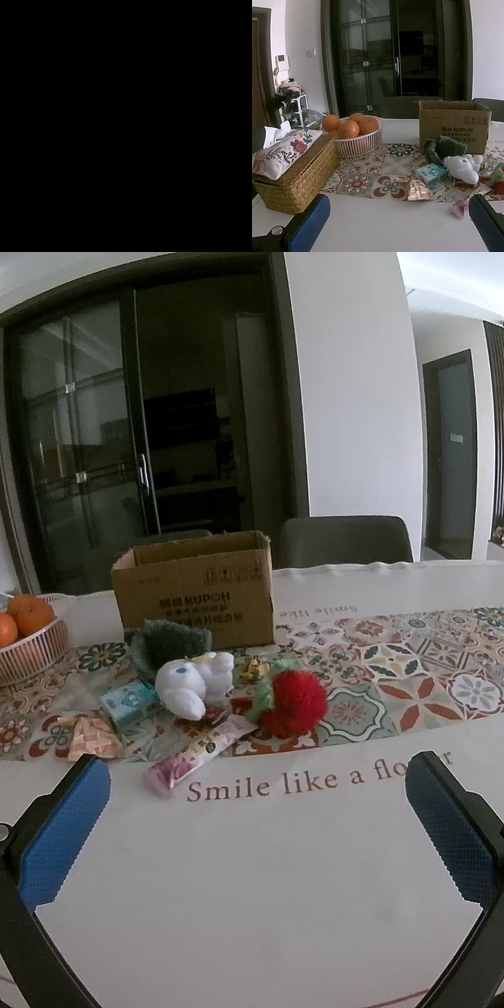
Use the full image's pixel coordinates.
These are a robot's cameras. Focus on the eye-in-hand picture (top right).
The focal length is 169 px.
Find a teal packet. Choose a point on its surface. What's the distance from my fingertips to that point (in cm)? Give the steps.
Where the fingertips would meet: at (398, 191), depth ~ 13.1 cm
Teal packet: at (431, 174), depth ~ 42.7 cm
Ahead = object depth - fingertip depth = 42.7 - 13.1 = 29.6 cm
Right of the fingertips ~ 8.4 cm
Down from the fingertips ~ 3.4 cm
Distance = sqrt(ahead**2 + right**2 + down**2) = sqrt(29.6**2 + 8.4**2 + 3.4**2) = 31.0 cm
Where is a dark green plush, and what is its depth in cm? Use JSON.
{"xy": [444, 147], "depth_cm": 49.5}
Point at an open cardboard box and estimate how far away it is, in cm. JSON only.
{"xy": [454, 126], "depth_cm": 51.0}
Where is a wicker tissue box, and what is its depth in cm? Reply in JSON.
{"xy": [297, 178], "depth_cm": 32.4}
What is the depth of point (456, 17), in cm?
137.2
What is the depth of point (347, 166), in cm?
52.6
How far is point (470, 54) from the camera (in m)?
1.370
